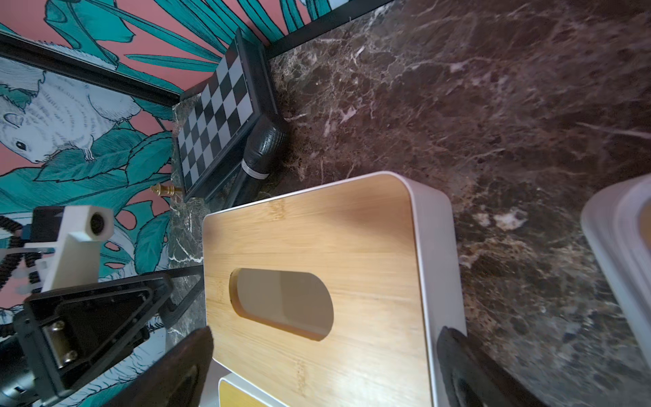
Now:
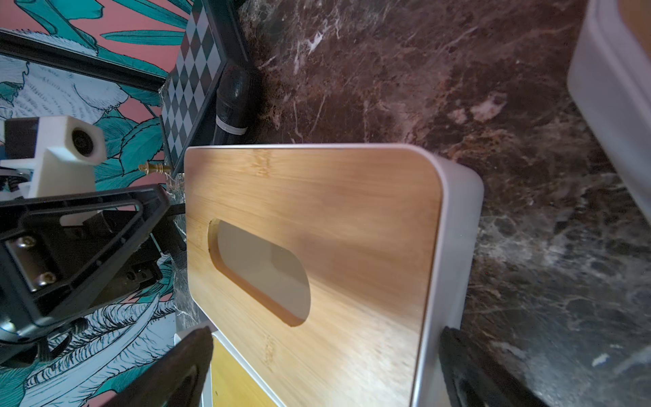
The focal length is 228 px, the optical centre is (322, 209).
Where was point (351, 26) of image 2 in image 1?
[385, 111]
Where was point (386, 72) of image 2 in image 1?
[416, 161]
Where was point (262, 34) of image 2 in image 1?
[294, 90]
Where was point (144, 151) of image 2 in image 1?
[151, 163]
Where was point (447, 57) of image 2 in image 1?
[475, 166]
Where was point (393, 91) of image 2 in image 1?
[422, 180]
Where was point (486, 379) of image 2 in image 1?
on the gripper
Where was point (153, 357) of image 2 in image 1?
[137, 374]
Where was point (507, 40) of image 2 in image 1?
[530, 168]
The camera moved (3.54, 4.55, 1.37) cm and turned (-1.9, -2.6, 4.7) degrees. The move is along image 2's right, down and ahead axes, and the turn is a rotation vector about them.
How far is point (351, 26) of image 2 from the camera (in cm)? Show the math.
Same point in image 1: (385, 111)
Lens distortion: small, but non-square pixels can throw off triangulation
Estimated depth ≈ 18.5 cm
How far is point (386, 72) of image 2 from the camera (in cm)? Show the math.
Same point in image 1: (416, 161)
Lens distortion: small, but non-square pixels can throw off triangulation
Estimated depth ≈ 16.9 cm
